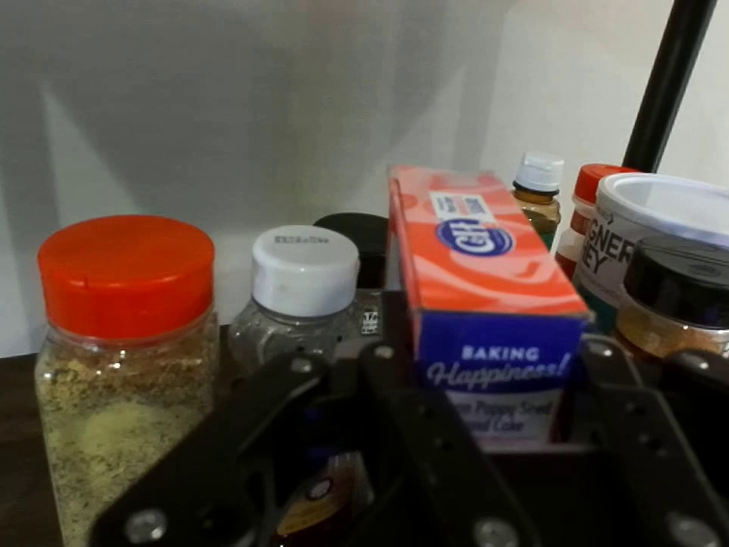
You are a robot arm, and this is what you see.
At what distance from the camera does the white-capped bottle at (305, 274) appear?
7.2 inches.
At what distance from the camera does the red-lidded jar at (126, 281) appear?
6.3 inches.
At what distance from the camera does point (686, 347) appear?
9.7 inches.
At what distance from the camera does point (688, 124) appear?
28.5 inches.
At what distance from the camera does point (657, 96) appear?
18.4 inches.
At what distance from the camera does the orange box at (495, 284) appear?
5.0 inches.
